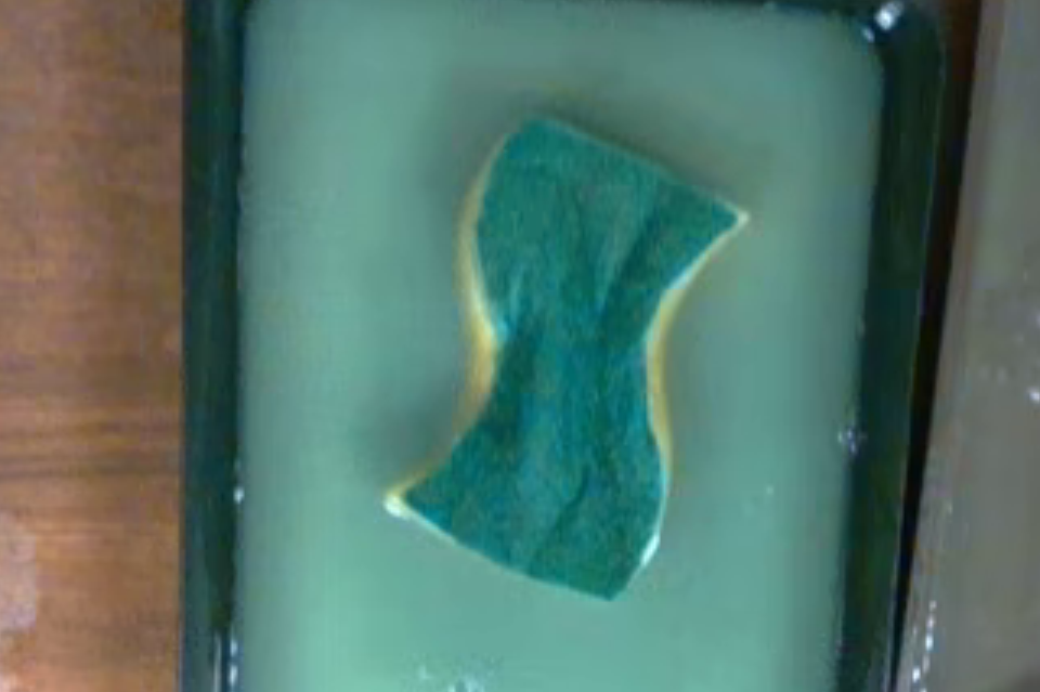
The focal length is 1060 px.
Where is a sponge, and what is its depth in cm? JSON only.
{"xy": [563, 362], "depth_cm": 30.4}
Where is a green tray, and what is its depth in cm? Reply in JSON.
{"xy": [206, 524], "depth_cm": 28.5}
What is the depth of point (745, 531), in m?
0.32
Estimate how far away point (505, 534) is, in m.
0.30
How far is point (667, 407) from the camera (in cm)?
31.2
